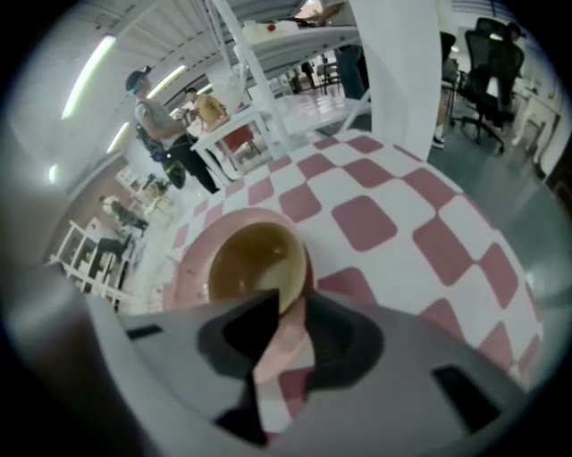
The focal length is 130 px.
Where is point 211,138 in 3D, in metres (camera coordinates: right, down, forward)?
(-0.577, -0.626, 0.800)

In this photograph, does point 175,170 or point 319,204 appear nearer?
point 319,204

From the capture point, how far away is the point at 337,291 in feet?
0.451

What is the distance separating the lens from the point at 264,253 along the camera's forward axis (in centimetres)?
18.0

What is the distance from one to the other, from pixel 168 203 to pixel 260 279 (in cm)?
376.5

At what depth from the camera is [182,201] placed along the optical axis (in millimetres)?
2368

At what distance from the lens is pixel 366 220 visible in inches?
6.74

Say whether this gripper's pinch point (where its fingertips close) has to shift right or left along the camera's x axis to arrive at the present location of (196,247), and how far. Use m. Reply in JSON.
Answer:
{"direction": "left", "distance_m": 0.172}

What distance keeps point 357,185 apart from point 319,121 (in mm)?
547

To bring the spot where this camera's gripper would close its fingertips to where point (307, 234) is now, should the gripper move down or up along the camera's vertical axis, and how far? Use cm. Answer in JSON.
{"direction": "up", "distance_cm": 3.8}

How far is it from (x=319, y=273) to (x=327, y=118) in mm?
721

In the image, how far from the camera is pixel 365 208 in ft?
0.596

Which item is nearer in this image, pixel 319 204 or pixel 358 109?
pixel 319 204

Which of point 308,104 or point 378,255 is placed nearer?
point 378,255

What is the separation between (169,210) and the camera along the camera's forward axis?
2.475 meters

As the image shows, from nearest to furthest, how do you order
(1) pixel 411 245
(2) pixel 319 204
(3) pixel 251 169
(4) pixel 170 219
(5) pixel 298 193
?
(1) pixel 411 245, (2) pixel 319 204, (5) pixel 298 193, (3) pixel 251 169, (4) pixel 170 219

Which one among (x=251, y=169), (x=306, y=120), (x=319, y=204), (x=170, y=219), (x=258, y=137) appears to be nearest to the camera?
(x=319, y=204)

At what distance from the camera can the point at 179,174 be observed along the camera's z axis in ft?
3.786

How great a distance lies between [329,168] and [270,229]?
0.610ft

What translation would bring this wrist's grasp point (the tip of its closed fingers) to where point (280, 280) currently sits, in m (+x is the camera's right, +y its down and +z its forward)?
(-0.006, 0.018, 0.053)

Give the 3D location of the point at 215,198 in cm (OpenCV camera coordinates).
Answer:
(-21.5, -7.4, 35.5)

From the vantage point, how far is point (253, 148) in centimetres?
234.0

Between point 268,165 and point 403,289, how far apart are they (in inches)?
14.87

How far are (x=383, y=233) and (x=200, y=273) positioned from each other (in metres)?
0.301

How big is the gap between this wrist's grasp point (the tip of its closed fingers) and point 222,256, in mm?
94

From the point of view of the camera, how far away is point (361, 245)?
0.156 m

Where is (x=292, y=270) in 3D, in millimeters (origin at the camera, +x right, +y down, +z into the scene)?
(3, 57, 158)
